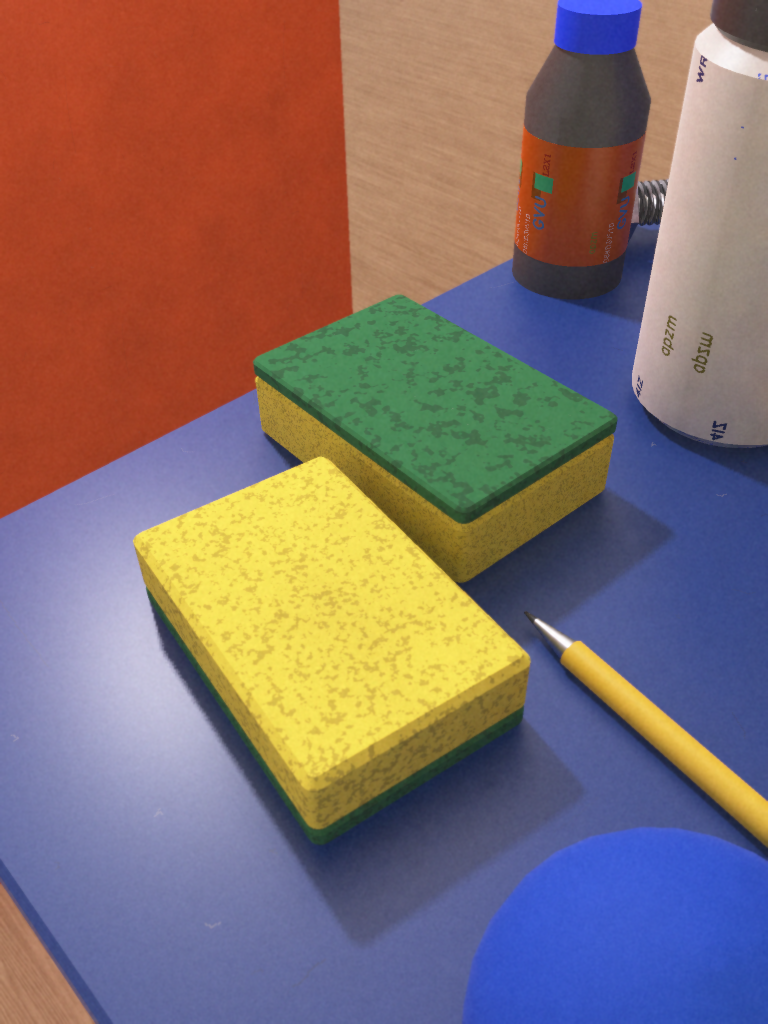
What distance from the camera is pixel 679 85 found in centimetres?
265.8

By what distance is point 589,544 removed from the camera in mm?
285

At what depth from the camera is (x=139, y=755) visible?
0.233 m

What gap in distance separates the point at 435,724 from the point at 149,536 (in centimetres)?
9.5

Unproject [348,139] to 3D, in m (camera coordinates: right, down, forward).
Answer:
(-0.090, -0.949, 2.401)

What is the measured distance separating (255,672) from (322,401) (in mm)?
102

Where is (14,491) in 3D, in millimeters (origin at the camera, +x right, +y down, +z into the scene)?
(-286, -16, 730)

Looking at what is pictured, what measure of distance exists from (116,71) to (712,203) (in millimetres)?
492

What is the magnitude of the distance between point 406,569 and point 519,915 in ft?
0.353

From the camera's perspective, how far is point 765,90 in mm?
243

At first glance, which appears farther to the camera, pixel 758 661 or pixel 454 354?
pixel 454 354

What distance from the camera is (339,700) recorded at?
213mm

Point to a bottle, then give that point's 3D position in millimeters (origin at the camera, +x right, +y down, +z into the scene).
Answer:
(581,153), at (74, -134, 354)

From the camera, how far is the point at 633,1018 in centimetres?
12.7

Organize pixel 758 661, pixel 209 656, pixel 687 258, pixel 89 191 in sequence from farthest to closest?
pixel 89 191 → pixel 687 258 → pixel 758 661 → pixel 209 656

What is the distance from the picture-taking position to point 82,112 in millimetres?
622

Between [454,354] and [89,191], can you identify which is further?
[89,191]

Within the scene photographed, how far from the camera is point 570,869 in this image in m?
0.150
